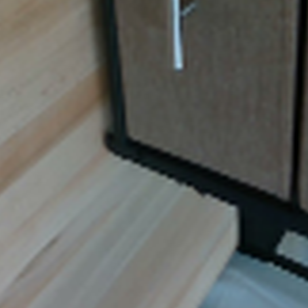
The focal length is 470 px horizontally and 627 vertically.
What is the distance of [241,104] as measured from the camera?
17.05 inches

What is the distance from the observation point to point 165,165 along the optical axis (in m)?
0.514

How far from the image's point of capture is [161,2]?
45.6 cm

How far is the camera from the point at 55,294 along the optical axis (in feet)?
1.750

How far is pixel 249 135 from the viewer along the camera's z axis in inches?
17.22

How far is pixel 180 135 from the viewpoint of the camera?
49.0 cm

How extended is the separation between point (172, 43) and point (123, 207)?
0.712 ft

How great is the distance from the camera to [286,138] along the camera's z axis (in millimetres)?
414

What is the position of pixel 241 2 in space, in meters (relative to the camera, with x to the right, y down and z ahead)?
(0.073, -0.095, 0.404)

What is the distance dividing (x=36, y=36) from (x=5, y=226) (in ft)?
0.477

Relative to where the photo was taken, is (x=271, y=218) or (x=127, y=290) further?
(x=127, y=290)

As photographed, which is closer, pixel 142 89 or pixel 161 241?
pixel 142 89

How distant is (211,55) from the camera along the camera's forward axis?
1.437 feet

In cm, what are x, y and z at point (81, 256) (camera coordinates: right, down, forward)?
(-8.7, 9.3, 56.0)

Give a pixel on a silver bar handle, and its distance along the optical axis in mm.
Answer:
[176, 9], 434 mm

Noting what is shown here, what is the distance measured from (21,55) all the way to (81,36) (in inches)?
3.16

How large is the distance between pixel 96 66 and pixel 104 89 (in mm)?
23
